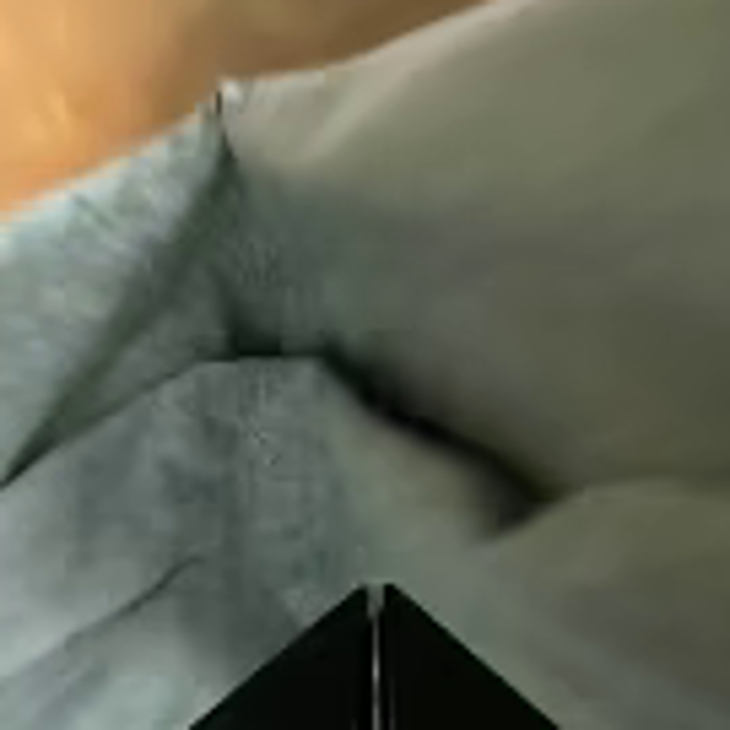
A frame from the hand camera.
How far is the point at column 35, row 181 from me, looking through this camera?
approx. 11 inches
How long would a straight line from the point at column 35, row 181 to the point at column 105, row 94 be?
approx. 1 inch
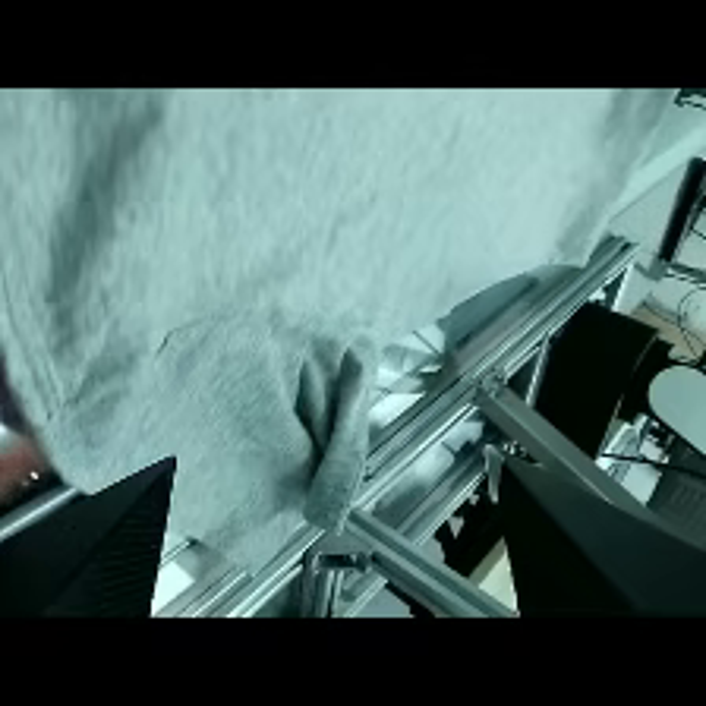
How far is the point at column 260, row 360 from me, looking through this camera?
approx. 13 inches
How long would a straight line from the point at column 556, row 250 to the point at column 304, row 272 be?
approx. 14 inches
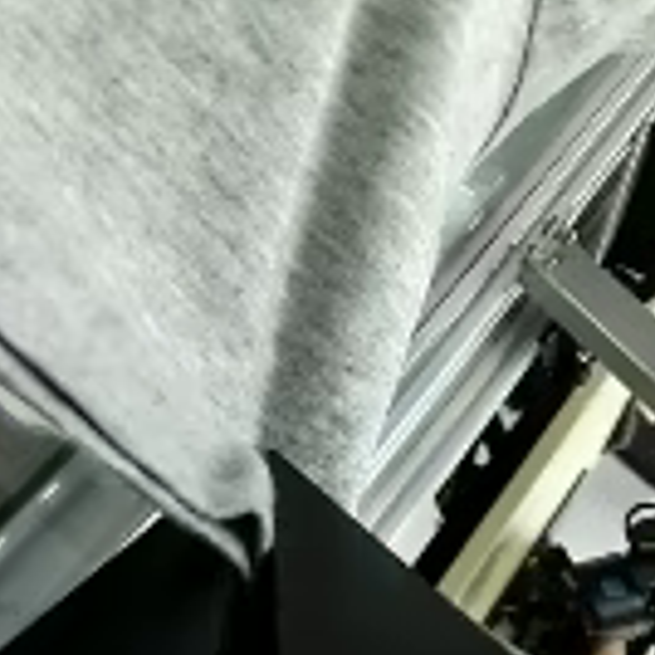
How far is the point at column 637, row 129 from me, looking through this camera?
approx. 23 inches
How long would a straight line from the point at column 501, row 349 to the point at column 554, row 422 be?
approx. 9 inches
